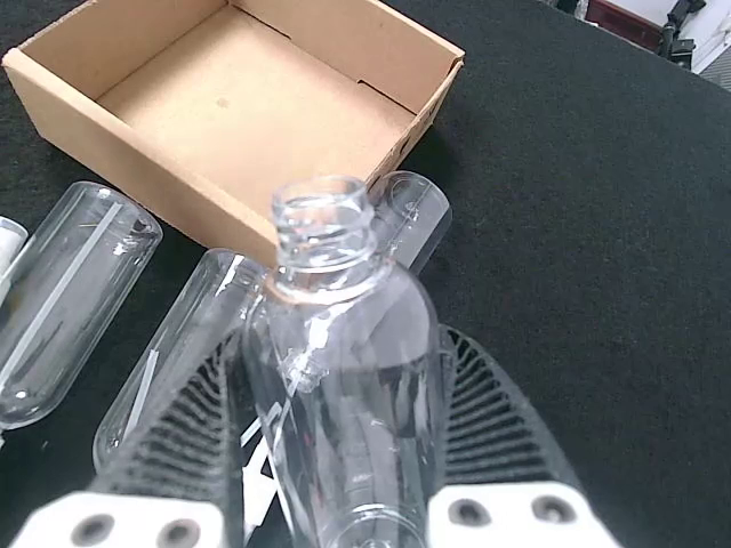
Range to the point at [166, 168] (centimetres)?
Around 20.0 centimeters.
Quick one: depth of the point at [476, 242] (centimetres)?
Looks like 28.1 centimeters.
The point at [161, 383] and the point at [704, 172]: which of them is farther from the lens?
The more distant is the point at [704, 172].
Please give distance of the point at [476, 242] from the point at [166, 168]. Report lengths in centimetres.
Around 16.2 centimeters.
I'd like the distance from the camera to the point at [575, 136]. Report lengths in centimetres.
The camera is 33.0 centimeters from the point at [575, 136].
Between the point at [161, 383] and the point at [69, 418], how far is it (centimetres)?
Best guess: 4.6 centimeters.
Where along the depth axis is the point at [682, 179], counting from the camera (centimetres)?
Around 32.9 centimeters.
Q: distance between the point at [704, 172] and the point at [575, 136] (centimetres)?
It's about 8.8 centimeters.
